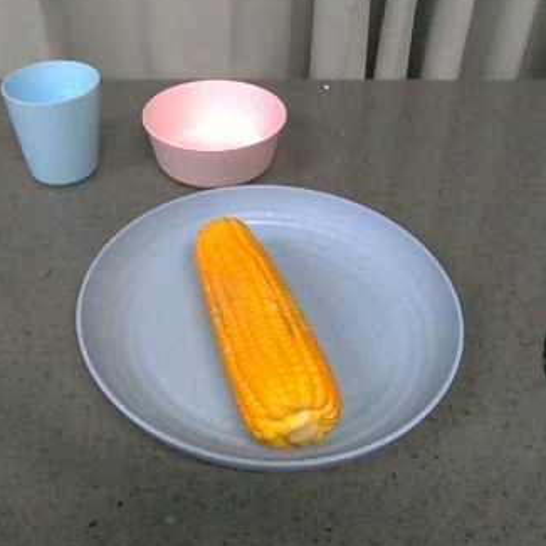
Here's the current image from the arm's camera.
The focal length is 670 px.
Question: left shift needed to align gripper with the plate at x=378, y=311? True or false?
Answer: false

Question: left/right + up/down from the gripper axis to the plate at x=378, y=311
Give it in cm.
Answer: right: 9.7 centimeters / down: 21.1 centimeters

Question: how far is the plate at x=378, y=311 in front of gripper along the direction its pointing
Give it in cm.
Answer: approximately 25.0 centimeters

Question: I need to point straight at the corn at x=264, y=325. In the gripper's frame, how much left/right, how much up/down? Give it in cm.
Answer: right: 2.1 centimeters / down: 17.7 centimeters

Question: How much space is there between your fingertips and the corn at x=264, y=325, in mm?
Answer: approximately 268 millimeters

